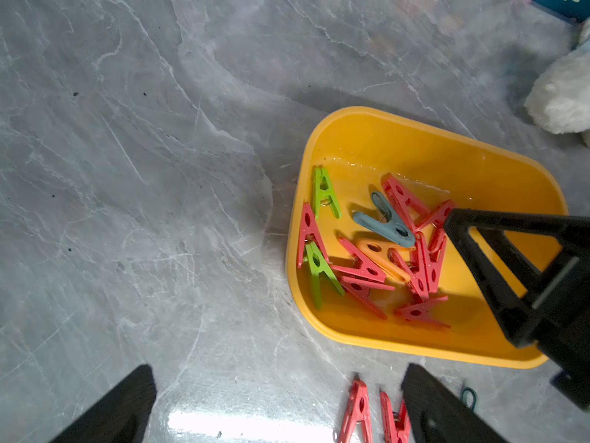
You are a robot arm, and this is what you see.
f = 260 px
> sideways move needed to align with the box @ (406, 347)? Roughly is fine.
3 inches to the right
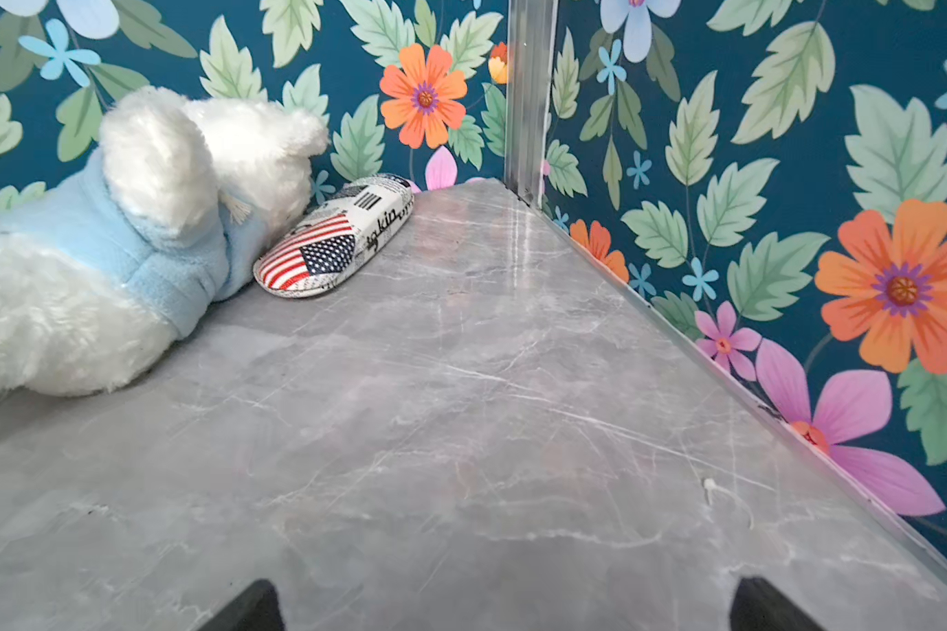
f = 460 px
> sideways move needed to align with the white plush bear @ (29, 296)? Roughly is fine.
8 inches to the left
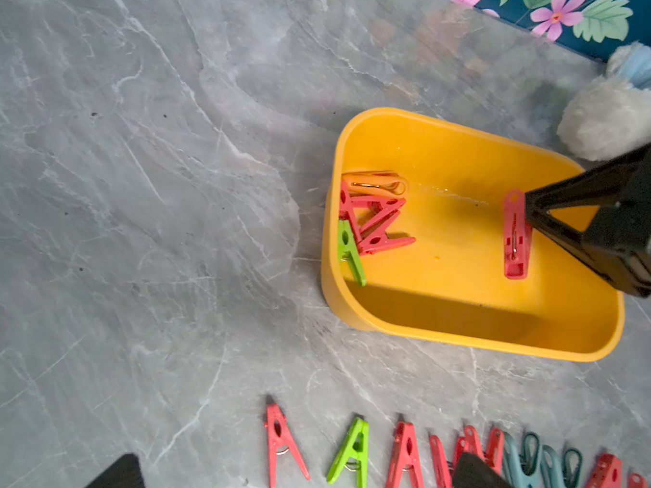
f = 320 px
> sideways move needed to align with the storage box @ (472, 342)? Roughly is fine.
4 inches to the right
